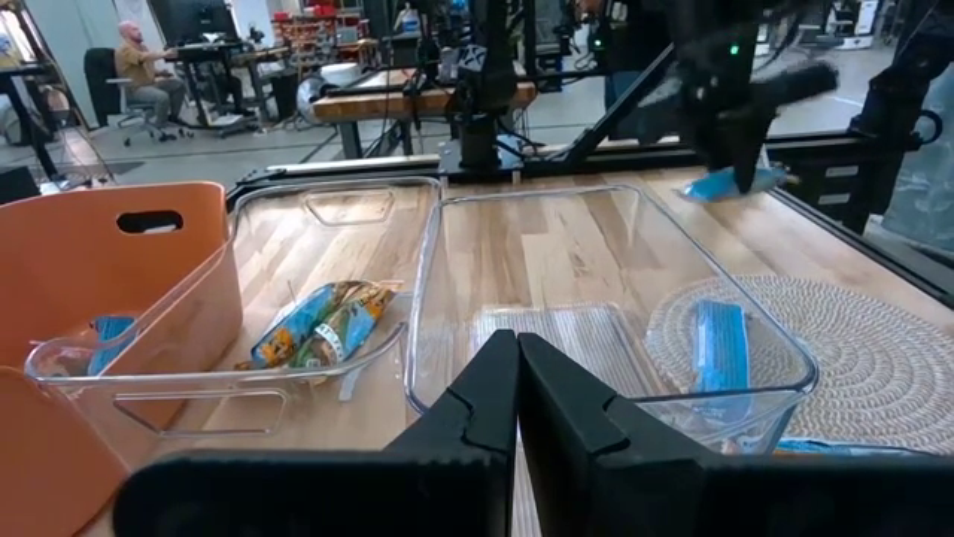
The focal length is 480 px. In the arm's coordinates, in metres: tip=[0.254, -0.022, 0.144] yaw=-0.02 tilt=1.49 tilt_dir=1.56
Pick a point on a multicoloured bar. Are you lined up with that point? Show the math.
Multicoloured bar: at (316, 324)
Going straight down, the gripper lands: below the image
Offset right in the image ≈ -0.146 m
Offset up in the image ≈ 0.224 m
Image right, in the arm's axes = (cos(yaw), sin(yaw)) = (cos(-0.02), sin(-0.02)) = (1.000, -0.020)
Image up, in the arm's axes = (-sin(yaw), cos(yaw)) = (0.020, 1.000)
Move = offset right · image right + offset up · image up = -0.146 · (1.000, -0.020) + 0.224 · (0.020, 1.000) = (-0.142, 0.227) m
Goal = tip + move = (0.254, -0.022) + (-0.142, 0.227) = (0.112, 0.205) m
Length of the move = √((-0.142)² + 0.227²) = 0.268 m
Lined up (within 0.02 m)? 0.268 ≥ 0.02, so no
